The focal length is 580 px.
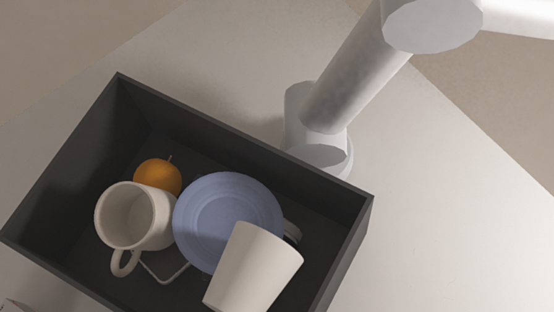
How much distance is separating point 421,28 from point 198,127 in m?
0.379

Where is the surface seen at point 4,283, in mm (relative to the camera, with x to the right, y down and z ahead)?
(-403, 189, 853)

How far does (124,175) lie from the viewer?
2.954 feet

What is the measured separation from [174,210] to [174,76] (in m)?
0.323

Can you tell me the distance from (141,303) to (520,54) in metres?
1.271

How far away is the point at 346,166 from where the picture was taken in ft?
2.758

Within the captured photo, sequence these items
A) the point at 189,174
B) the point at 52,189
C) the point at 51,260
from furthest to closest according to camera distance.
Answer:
the point at 189,174 → the point at 51,260 → the point at 52,189

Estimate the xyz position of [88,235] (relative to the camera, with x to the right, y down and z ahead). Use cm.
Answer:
(-28.3, 11.9, 86.7)

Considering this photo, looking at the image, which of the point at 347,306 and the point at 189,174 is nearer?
the point at 347,306

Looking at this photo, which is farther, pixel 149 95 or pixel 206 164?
pixel 206 164

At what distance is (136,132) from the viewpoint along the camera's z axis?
88.3 centimetres

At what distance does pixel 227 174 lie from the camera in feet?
2.478

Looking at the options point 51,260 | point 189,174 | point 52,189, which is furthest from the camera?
point 189,174

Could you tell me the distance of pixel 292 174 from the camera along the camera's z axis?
2.462 ft

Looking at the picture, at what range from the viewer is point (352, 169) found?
0.875 meters

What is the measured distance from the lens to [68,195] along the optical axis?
79.2 cm

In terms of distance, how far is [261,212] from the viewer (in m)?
0.747

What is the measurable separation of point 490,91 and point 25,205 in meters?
1.257

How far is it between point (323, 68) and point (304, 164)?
0.962 feet

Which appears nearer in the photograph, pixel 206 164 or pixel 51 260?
pixel 51 260

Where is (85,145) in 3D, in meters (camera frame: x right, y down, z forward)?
(-0.257, -0.014, 0.774)

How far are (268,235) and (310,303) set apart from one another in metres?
0.213

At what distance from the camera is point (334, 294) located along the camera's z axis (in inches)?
31.48
